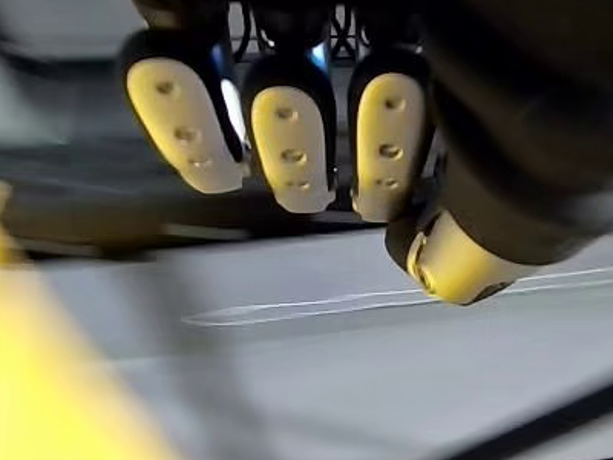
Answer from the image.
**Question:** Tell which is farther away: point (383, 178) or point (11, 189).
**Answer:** point (11, 189)

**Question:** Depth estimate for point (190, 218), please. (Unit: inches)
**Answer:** 7.8 inches

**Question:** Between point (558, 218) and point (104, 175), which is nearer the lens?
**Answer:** point (558, 218)

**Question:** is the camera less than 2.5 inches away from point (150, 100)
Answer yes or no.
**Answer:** no

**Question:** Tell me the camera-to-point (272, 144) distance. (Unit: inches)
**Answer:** 3.7 inches

